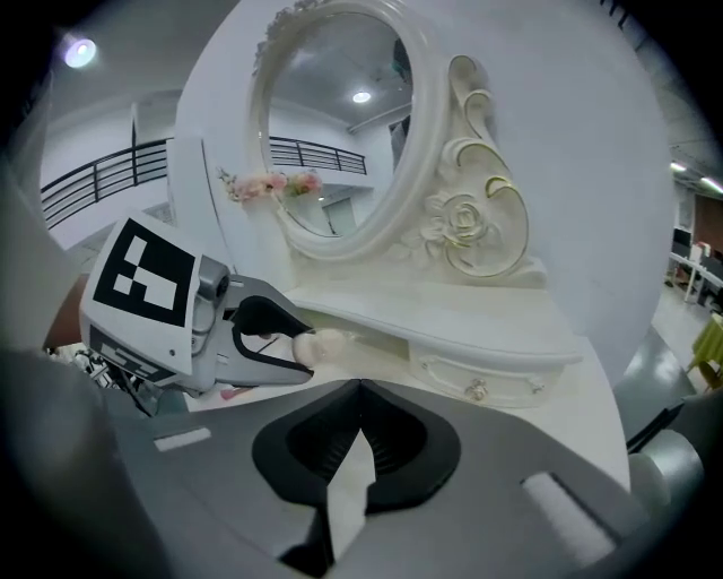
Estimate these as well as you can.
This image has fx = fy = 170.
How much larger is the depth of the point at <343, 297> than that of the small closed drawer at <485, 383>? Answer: 6.3 inches behind.
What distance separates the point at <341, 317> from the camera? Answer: About 10.1 inches from the camera.
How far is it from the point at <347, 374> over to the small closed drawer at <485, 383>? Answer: Around 7.4 inches.
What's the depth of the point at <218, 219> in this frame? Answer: 34.9 inches or so.
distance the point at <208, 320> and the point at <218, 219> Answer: Roughly 49.5 inches in a straight line.
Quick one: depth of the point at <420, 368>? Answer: About 7.8 inches from the camera.
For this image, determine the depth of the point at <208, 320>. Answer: Approximately 3.8 inches.
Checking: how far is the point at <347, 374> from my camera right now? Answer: Depth: 9.9 inches.
